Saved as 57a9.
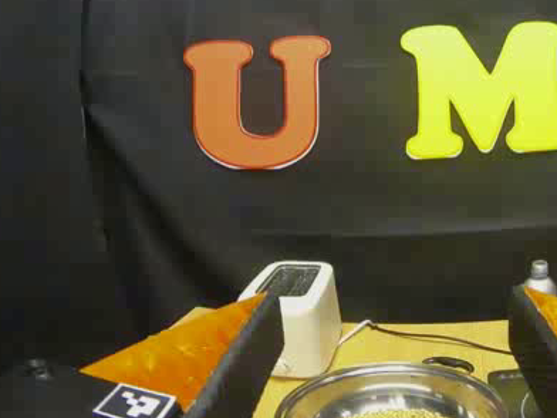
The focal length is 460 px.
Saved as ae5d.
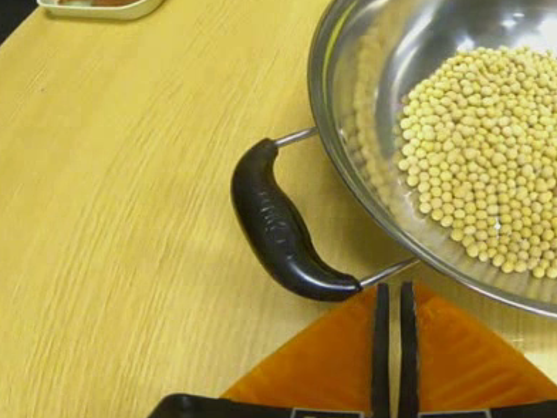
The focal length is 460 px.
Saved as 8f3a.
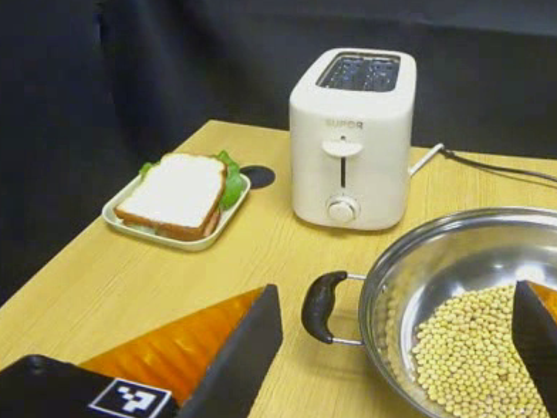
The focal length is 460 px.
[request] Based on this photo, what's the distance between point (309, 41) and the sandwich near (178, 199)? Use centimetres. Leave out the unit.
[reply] 36.6
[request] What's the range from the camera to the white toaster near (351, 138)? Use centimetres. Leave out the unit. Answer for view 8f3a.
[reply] 39.7
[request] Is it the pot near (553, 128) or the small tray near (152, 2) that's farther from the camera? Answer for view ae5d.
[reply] small tray
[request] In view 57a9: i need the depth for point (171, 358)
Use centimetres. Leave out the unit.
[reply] 11.8
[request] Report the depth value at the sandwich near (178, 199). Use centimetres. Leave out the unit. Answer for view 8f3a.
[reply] 46.6
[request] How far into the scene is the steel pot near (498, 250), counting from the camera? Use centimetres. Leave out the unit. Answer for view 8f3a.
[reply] 36.4
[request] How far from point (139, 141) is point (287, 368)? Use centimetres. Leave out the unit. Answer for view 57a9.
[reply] 61.5
